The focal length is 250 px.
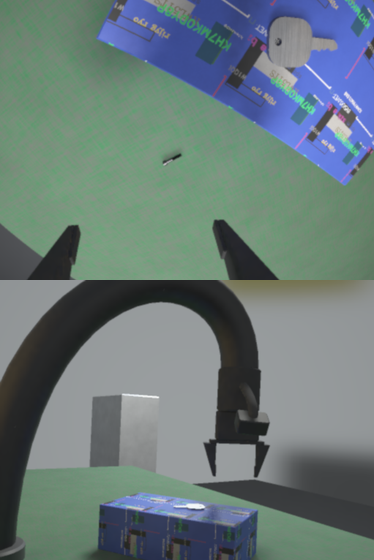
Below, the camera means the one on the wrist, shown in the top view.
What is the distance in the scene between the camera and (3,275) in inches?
63.88

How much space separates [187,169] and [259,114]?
4.25 inches

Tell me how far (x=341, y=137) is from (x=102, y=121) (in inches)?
6.97

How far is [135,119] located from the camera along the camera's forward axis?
0.638 ft

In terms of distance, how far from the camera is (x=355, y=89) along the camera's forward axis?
0.136 m

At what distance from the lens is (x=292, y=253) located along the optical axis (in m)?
0.339

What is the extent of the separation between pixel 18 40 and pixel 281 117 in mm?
185

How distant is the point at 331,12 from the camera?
0.110m

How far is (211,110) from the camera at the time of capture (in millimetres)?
201

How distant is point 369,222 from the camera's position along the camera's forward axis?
0.349m

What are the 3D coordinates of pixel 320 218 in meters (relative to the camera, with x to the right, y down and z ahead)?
(0.186, 0.103, 0.305)

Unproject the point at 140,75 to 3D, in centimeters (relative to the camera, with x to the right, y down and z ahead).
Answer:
(-3.3, -4.7, 17.8)

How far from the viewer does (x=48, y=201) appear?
0.728 ft

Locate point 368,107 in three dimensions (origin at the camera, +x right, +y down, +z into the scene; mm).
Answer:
(126, -24, 145)

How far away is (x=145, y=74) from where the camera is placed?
178 millimetres
